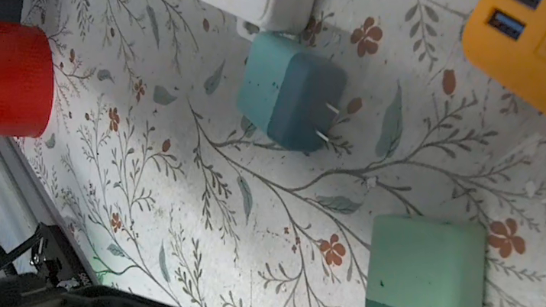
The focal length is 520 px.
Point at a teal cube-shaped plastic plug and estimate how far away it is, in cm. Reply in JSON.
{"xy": [292, 85], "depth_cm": 23.4}
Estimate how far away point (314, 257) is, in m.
0.27
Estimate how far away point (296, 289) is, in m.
0.28
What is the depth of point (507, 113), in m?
0.19
